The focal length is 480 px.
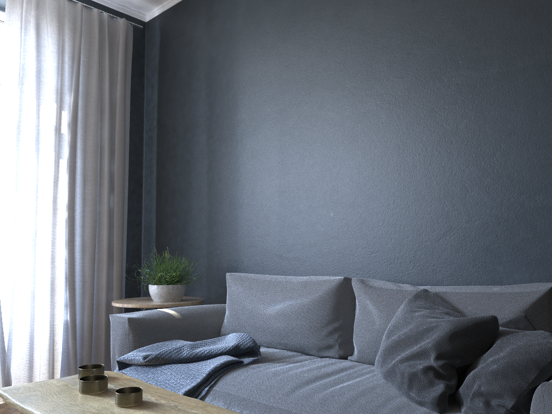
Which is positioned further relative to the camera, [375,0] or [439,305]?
[375,0]

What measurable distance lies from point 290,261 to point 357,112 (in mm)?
955

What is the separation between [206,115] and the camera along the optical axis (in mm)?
3538

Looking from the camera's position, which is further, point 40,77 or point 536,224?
point 40,77

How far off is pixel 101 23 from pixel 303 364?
3.04m

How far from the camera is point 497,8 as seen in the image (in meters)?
2.15

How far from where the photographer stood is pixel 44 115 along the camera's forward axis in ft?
10.8

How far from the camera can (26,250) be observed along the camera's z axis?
10.5ft

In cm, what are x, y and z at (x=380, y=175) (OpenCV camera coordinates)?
(55, -21, 251)

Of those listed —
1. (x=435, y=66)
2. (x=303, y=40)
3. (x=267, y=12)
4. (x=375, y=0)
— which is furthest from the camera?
(x=267, y=12)

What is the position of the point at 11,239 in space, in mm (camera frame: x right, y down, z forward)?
(-1728, 160, 3124)

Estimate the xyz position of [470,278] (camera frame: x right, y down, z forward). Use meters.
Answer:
(0.88, 0.29, 2.16)

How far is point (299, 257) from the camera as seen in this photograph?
2.85 meters

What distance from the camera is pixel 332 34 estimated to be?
9.12ft

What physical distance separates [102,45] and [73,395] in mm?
3147

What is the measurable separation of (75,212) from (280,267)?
156 cm

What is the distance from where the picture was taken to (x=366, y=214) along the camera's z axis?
2555 mm

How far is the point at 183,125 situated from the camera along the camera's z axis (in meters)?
3.73

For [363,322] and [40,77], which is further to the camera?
[40,77]

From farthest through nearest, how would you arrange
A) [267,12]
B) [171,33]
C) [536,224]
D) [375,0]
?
[171,33] → [267,12] → [375,0] → [536,224]

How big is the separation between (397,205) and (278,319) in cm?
84

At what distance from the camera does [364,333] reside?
6.80 feet

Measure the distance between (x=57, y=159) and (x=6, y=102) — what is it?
0.47m
